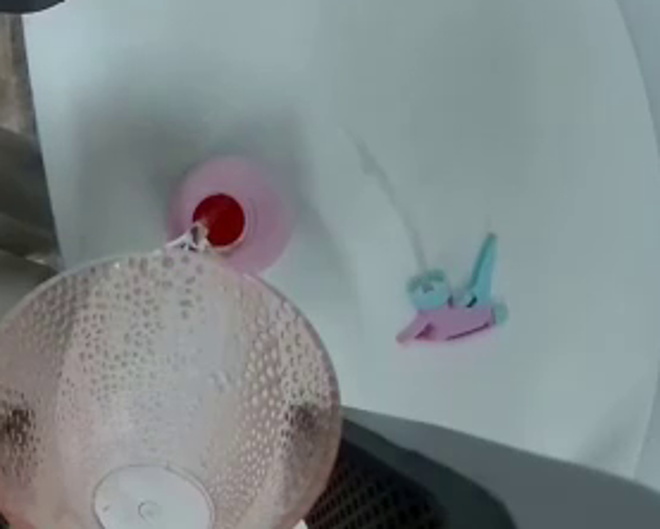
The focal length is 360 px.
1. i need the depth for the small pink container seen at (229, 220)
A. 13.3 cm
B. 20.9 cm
A.
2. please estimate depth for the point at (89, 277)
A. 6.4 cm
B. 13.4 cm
A.
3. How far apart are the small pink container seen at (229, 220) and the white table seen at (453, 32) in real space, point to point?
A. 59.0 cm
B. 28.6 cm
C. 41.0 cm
B.
